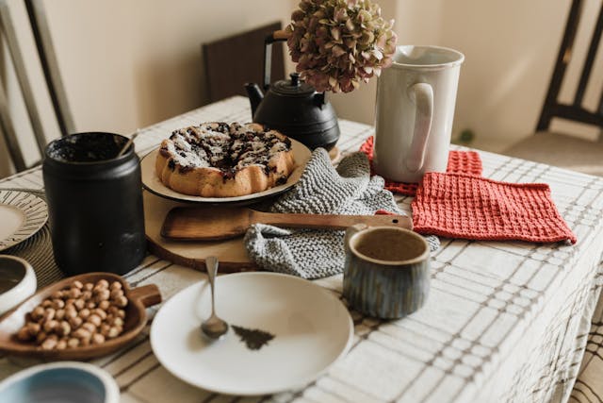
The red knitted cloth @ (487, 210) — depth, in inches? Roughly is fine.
Roughly 44 inches.
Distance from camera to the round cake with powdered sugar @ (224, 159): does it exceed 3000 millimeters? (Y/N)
N.
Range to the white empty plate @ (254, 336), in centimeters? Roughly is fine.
Roughly 90 centimeters.
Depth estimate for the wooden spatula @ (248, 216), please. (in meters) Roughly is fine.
Roughly 1.06 meters.
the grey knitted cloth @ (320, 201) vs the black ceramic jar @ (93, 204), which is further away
The grey knitted cloth.
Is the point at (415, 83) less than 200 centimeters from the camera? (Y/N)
Y.
